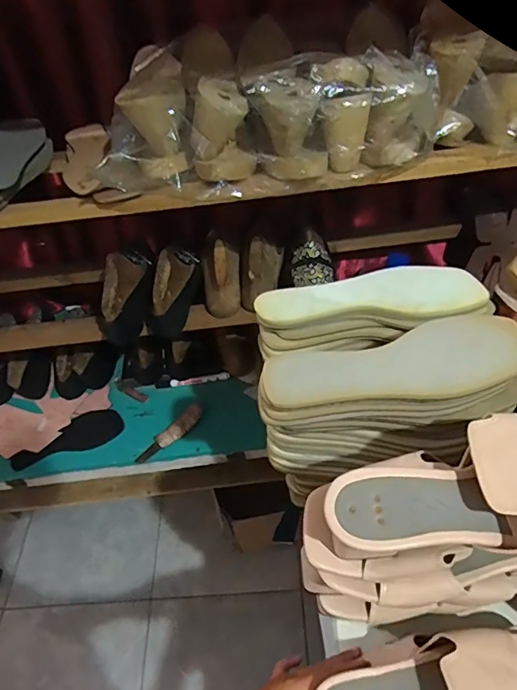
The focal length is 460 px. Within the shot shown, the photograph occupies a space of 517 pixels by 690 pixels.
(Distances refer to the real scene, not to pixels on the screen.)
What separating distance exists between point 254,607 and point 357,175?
1.086 meters

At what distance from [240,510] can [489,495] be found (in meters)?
0.970

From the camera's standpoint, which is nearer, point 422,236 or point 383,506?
point 383,506

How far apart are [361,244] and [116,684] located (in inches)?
44.71

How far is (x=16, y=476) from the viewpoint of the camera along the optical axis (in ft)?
2.642

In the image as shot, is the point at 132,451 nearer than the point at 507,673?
No

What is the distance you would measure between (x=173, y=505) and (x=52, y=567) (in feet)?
1.187

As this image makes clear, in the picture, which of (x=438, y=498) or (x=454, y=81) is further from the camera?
(x=454, y=81)

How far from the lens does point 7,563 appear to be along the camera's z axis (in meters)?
1.293

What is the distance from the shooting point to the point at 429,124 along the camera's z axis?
20.67 inches

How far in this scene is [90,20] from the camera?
62.6cm

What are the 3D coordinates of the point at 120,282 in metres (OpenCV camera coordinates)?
(-0.214, -0.097, 0.713)

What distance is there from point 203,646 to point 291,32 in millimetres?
1330

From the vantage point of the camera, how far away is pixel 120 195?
557 millimetres

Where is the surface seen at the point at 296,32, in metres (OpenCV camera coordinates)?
(0.061, -0.505, 0.746)

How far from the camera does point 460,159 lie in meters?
0.569

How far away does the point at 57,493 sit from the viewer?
1.144 metres

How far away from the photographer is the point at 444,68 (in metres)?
0.523

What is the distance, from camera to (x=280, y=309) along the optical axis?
490 mm

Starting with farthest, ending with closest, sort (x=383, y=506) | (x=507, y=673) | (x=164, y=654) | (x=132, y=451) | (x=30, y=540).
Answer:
(x=30, y=540), (x=164, y=654), (x=132, y=451), (x=507, y=673), (x=383, y=506)

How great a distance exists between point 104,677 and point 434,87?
1.341 metres

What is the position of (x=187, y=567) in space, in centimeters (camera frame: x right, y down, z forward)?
(-19.6, 61.3, 127.5)

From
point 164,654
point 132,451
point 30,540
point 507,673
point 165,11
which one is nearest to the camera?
point 507,673
